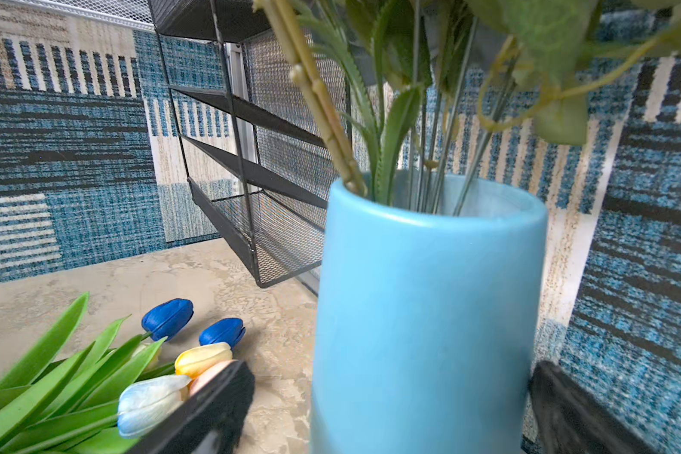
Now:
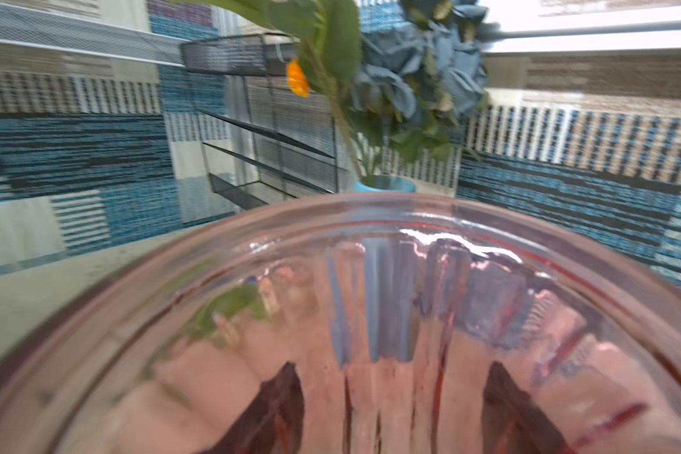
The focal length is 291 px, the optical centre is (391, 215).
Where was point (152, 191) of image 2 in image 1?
[123, 199]
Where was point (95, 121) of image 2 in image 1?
[42, 102]
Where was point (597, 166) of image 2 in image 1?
out of view
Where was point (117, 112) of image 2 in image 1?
[74, 92]
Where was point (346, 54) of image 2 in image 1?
out of view
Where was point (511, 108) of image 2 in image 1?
out of view
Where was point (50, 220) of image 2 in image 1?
out of view
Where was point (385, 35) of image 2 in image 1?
out of view
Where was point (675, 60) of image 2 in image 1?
out of view
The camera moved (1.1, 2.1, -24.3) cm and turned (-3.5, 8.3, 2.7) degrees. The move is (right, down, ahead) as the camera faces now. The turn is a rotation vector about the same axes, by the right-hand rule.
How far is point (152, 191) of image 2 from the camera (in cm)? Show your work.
Match in image 1: (123, 199)
Lens distortion: small
With the camera's turn undone = (123, 199) rotated by (3.5, -8.3, -2.7) degrees = (30, 193)
Disparity in x = 30 - 152 = -122 px
Pixels from centre = 30 - 391 = -361 px
Depth = (focal length × move right - pixels from centre × move ahead) / disparity = (291 × 1.1 - (-361) × (-24.3)) / (-122) = (320.1 - 8772.3) / (-122) = -8452.2 / (-122) = 69.3 cm
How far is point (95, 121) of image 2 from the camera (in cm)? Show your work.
Match in image 1: (42, 102)
Lens distortion: small
With the camera's turn undone = (42, 102) rotated by (3.5, -8.3, -2.7) degrees = (-104, 74)
Disparity in x = -104 - 95 = -199 px
Pixels from centre = -104 - 391 = -495 px
Depth = (focal length × move right - pixels from centre × move ahead) / disparity = (291 × 1.1 - (-495) × (-24.3)) / (-199) = (320.1 - 12028.5) / (-199) = -11708.4 / (-199) = 58.8 cm
